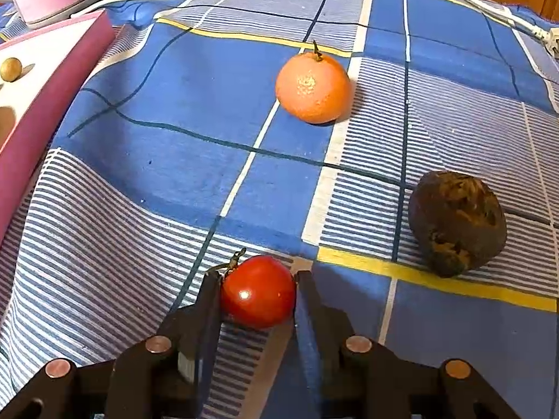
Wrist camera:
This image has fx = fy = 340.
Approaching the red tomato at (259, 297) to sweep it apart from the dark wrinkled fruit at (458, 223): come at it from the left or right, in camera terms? Right.
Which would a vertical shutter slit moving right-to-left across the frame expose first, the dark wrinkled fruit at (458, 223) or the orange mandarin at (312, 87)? The dark wrinkled fruit.
